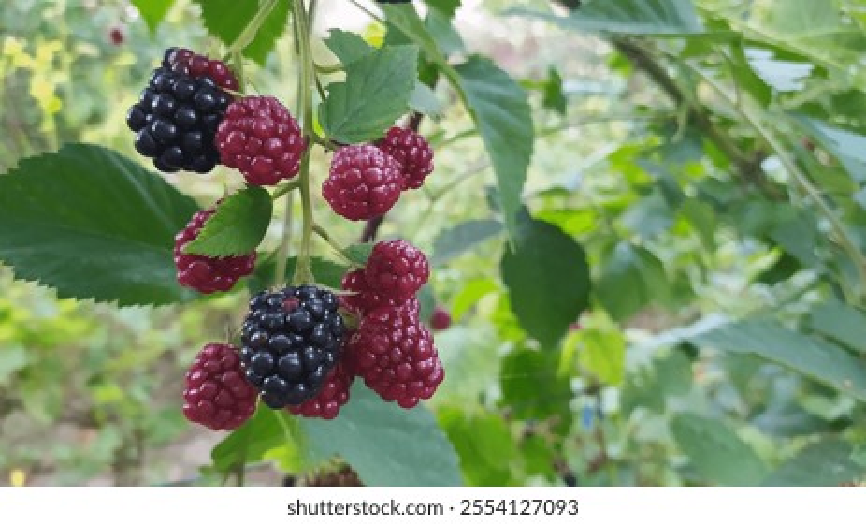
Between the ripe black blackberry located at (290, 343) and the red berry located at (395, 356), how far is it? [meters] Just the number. 0.023
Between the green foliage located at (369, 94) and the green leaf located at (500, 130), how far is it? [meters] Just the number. 0.064
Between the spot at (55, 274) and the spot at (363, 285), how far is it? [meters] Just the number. 0.078
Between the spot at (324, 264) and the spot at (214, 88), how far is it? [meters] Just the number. 0.047
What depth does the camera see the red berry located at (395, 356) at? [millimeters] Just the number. 281
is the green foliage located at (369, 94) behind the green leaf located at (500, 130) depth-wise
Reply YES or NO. NO
